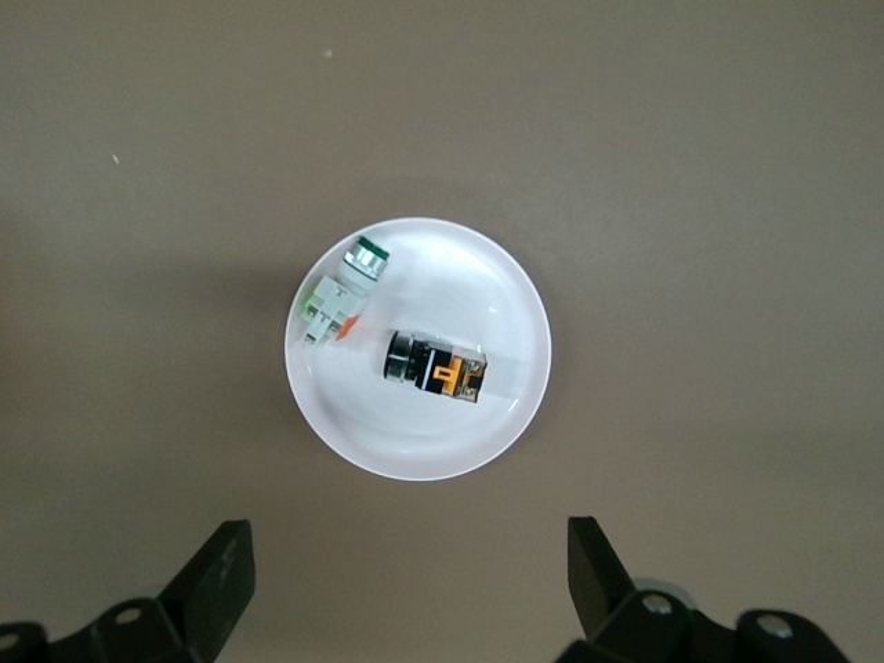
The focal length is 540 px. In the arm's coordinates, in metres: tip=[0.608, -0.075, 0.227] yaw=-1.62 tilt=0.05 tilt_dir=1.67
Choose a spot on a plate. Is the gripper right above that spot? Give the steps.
Plate: pixel (415, 446)
Where the gripper would land: (439, 388)
Error right in the image ~ -0.020 m
Error up in the image ~ -0.051 m
Image right, in the arm's axes = (cos(yaw), sin(yaw)) = (cos(-1.62), sin(-1.62)) = (-0.049, -0.999)
Image up, in the arm's axes = (-sin(yaw), cos(yaw)) = (0.999, -0.049)
Move = error right * image right + error up * image up = -0.020 * (-0.049, -0.999) + (-0.051) * (0.999, -0.049) = (-0.050, 0.022) m
New position = tip + move = (0.608, -0.075) + (-0.050, 0.022) = (0.558, -0.053) m
Length of the move = sqrt((-0.050)**2 + 0.022**2) = 0.055 m
Lined up (within 0.02 m)? 0.055 >= 0.02, so no
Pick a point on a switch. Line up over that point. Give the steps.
Switch: pixel (435, 368)
Where the gripper would land: (439, 388)
Error right in the image ~ -0.002 m
Error up in the image ~ 0.014 m
Image right, in the arm's axes = (cos(yaw), sin(yaw)) = (cos(-1.62), sin(-1.62)) = (-0.049, -0.999)
Image up, in the arm's axes = (-sin(yaw), cos(yaw)) = (0.999, -0.049)
Move = error right * image right + error up * image up = -0.002 * (-0.049, -0.999) + 0.014 * (0.999, -0.049) = (0.014, 0.001) m
New position = tip + move = (0.608, -0.075) + (0.014, 0.001) = (0.622, -0.074) m
Length of the move = sqrt(0.014**2 + 0.001**2) = 0.014 m
Lined up to begin with (within 0.02 m)? 0.014 < 0.02, so yes
